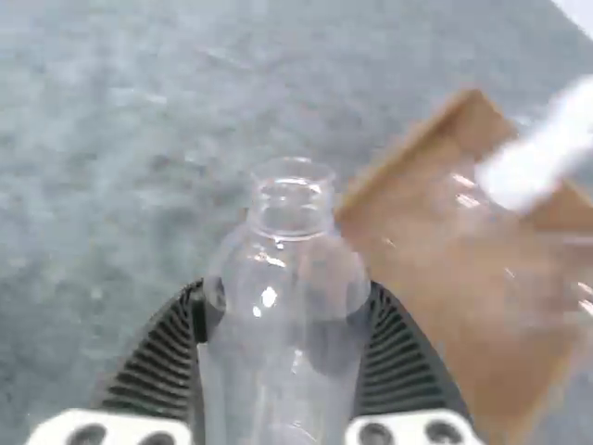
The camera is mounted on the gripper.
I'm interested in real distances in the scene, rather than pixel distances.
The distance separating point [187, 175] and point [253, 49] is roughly one hundred thirteen millimetres.
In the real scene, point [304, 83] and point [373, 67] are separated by sixty-three millimetres, point to point.
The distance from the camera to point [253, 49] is three hundred seventeen millimetres.
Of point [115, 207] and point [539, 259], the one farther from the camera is point [539, 259].
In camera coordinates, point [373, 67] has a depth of three hundred thirty-eight millimetres.
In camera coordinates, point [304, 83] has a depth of three hundred eighteen millimetres.
